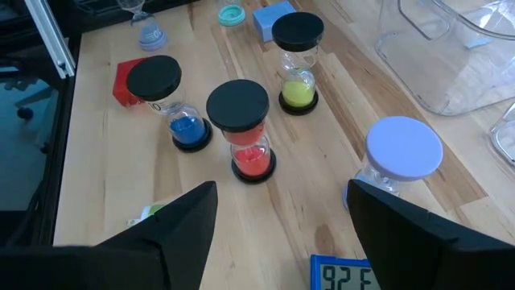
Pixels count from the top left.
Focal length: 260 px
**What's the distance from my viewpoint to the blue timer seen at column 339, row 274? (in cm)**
20 cm

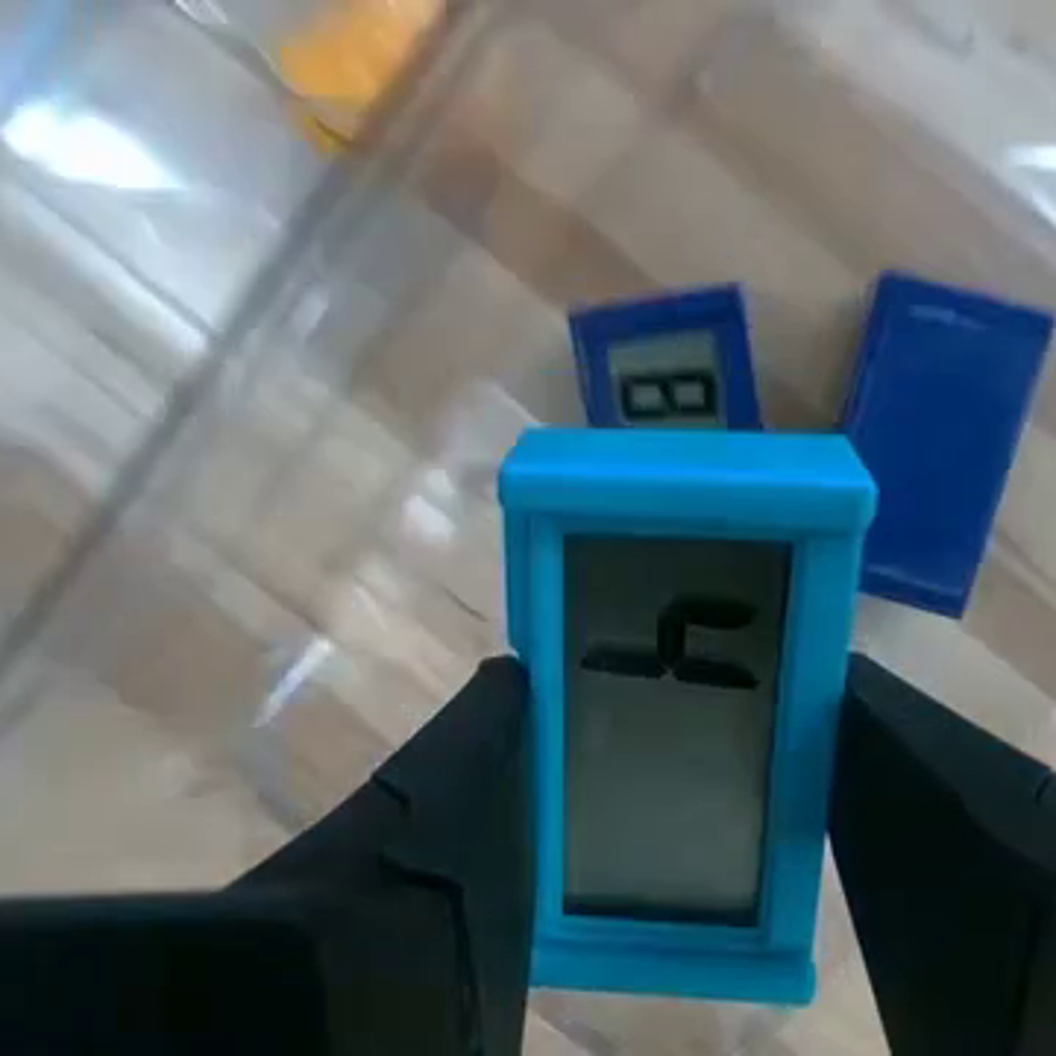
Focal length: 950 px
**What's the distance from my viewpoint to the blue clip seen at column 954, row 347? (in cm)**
18 cm

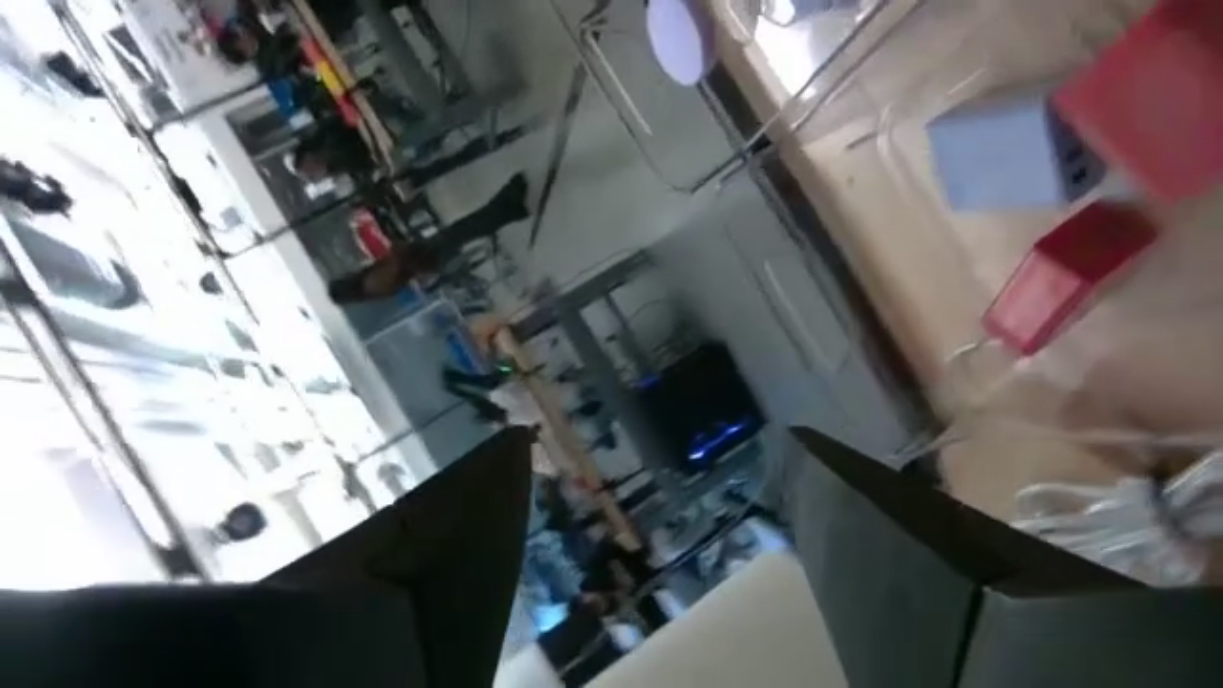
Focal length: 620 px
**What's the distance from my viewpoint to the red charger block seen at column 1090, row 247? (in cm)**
25 cm

